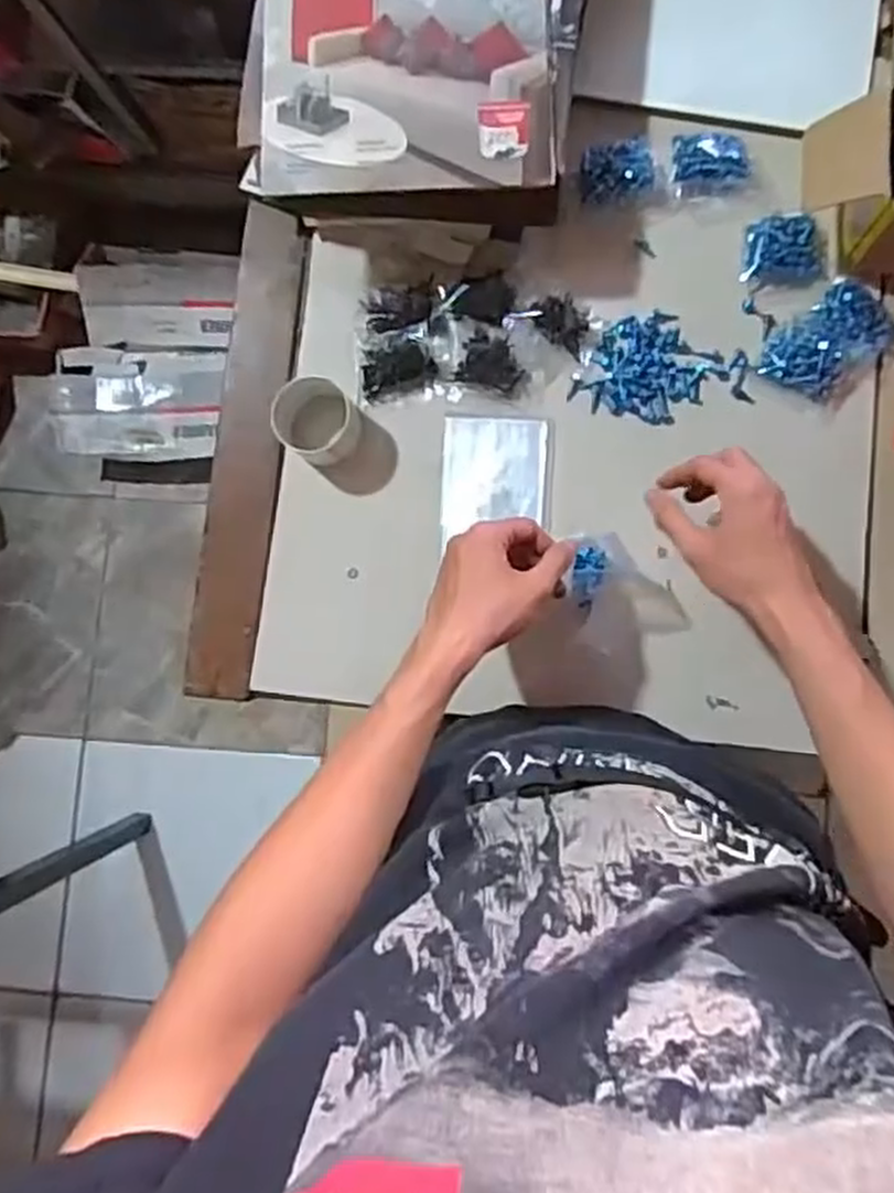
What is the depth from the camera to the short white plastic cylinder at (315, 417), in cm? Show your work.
Edges: (317, 377), (317, 469)
True size parallel to the image plane ≈ 7.3 cm
Size in pixels = 469 − 377 = 92 px
Focal length ≈ 860 px
Distance from the camera = focal length × true size / size in pixels = 860 × 7.3 / 92 = 68.2 cm
